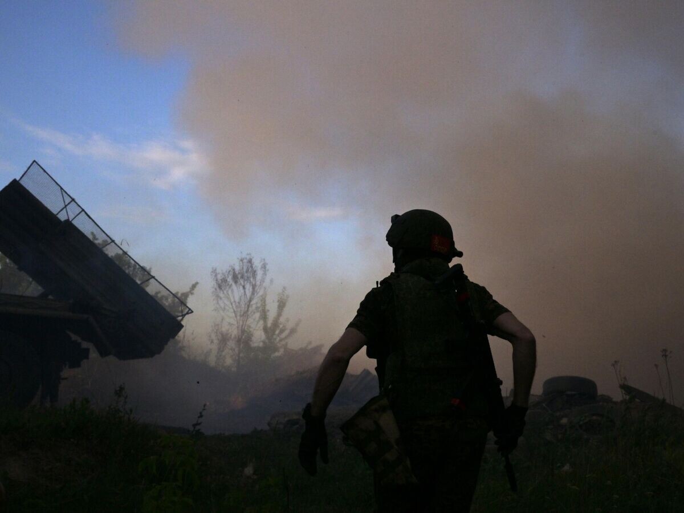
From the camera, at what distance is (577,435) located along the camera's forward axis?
812 cm

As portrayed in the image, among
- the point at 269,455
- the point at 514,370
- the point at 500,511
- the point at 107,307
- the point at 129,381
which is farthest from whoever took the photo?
the point at 129,381

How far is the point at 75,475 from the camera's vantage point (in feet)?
15.0

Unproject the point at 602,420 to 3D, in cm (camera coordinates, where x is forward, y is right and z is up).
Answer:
(860, 378, -238)

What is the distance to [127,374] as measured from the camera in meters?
18.0

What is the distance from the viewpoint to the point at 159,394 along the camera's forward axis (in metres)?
19.3

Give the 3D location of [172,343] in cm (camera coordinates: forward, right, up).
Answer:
(2191, -626, -322)

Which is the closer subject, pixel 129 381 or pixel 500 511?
pixel 500 511

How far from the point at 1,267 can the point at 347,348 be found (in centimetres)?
1104

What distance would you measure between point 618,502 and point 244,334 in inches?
1177

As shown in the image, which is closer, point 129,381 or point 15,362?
point 15,362

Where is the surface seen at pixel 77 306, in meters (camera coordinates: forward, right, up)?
(8.42, -3.76, -0.71)

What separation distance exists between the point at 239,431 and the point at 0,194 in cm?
857

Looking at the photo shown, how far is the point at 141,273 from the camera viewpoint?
29.1 ft

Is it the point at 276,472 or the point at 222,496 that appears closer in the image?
the point at 222,496

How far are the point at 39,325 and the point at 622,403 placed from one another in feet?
28.3

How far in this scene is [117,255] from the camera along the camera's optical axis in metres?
8.63

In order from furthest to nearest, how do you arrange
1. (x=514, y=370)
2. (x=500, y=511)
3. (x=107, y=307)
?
(x=107, y=307) → (x=500, y=511) → (x=514, y=370)

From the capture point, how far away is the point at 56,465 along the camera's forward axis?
4.61 meters

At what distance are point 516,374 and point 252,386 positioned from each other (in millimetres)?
22358

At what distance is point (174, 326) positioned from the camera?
367 inches

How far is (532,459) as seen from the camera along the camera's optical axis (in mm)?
7016

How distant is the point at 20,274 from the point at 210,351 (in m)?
22.7
